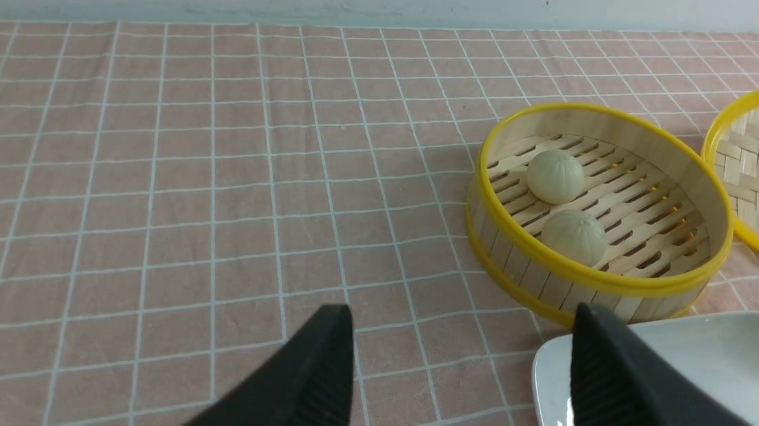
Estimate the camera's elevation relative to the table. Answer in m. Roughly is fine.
0.41m.
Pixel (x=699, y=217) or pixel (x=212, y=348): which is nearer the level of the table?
Pixel (x=212, y=348).
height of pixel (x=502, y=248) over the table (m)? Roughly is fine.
0.04m.
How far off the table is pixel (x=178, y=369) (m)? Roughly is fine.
0.00m.
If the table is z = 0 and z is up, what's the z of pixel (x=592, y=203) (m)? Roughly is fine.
0.02m.
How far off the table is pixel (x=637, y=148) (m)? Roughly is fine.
0.04m.
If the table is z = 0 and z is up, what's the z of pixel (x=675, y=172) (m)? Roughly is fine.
0.04m.
